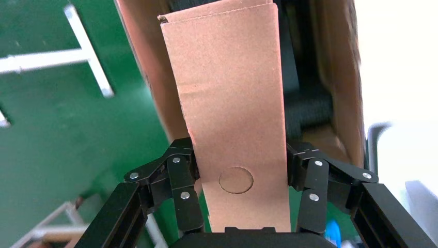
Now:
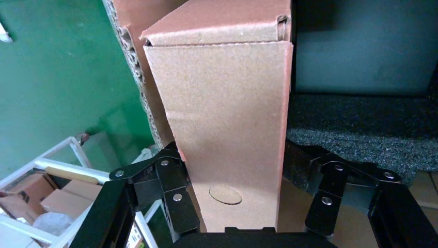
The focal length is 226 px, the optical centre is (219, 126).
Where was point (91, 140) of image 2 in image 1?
[85, 203]
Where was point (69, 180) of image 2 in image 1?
[67, 242]
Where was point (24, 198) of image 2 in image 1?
out of view
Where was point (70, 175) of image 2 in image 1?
[69, 236]
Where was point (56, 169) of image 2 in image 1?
[55, 233]
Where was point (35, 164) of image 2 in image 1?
[33, 234]
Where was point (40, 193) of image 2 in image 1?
out of view
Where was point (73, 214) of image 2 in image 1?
out of view
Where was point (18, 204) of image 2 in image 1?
out of view
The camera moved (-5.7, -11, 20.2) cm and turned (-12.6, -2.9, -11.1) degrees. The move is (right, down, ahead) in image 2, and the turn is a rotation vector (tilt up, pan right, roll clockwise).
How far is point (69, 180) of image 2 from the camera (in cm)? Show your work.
Same point in image 1: (67, 242)
Lens distortion: small
With the camera's turn undone = (67, 242) rotated by (12.6, 2.9, 11.1) degrees = (80, 156)
Shift in y = 156 - 180 = -24 px
Pixels from centre = 156 - 126 = 30 px
Depth = (focal length · move down - pixels from centre · move ahead) / shift = (226 · (-11) - 30 · 20.2) / (-24) = (-2486 - 606) / (-24) = -3092 / (-24) = 128.8 cm
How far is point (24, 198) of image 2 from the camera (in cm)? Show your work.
Same point in image 1: out of view, so can't triangulate
Depth by eye ≈ 122.8 cm
